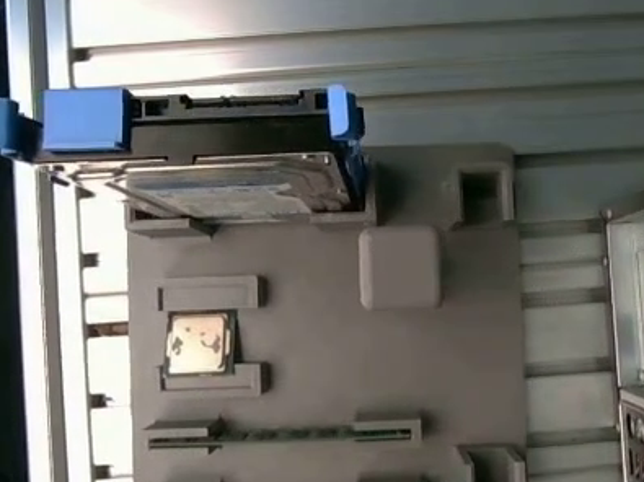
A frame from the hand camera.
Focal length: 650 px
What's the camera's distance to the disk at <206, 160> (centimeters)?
21.4 centimeters

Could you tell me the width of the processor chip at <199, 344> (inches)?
1.3 inches

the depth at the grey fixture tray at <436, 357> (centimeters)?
36.0 centimeters

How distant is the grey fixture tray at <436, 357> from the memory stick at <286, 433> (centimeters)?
9.1 centimeters

